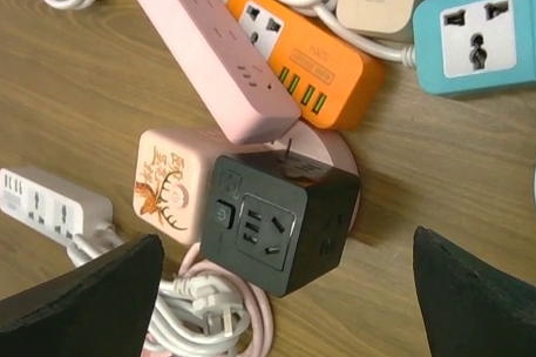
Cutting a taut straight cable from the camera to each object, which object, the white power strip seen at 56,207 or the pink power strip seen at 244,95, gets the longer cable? The white power strip.
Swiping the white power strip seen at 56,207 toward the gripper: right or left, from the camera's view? Right.
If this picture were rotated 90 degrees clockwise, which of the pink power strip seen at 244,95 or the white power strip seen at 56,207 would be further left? The white power strip.
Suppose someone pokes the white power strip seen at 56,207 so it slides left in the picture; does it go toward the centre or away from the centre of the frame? Away from the centre.
